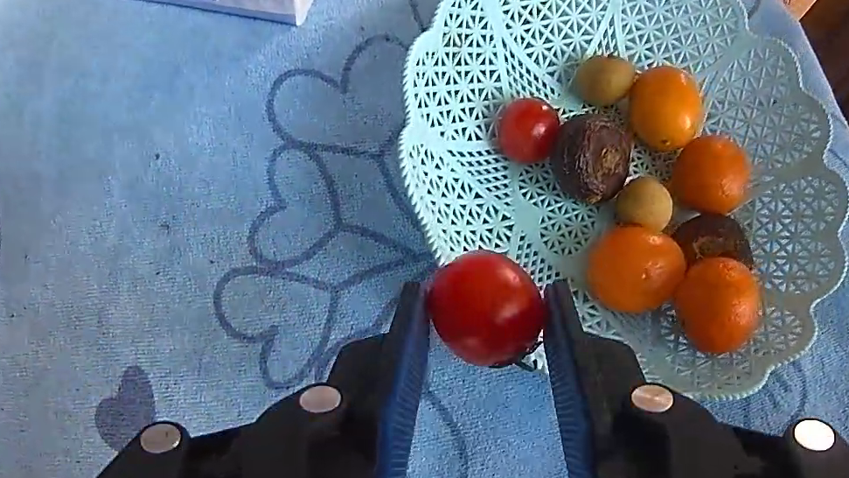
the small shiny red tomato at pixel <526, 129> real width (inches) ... 1.0
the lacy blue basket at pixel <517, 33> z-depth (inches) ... 10.0
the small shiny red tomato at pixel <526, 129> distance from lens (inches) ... 9.2
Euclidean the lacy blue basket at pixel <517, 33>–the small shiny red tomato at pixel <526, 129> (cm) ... 5.2
